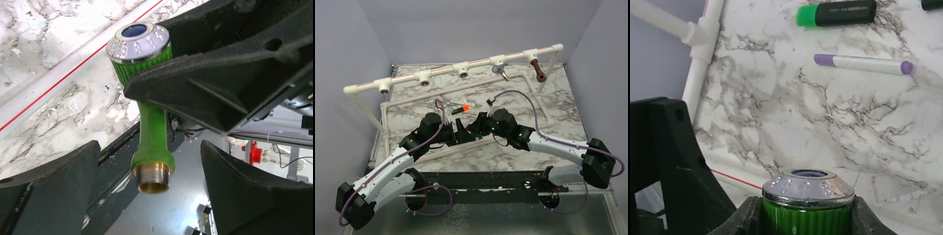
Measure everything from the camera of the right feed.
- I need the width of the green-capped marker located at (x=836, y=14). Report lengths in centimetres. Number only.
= 2.6
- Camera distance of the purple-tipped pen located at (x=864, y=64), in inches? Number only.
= 13.3
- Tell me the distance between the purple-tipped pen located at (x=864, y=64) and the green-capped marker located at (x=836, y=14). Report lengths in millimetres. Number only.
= 72
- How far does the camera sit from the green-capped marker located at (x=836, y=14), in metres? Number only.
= 0.360
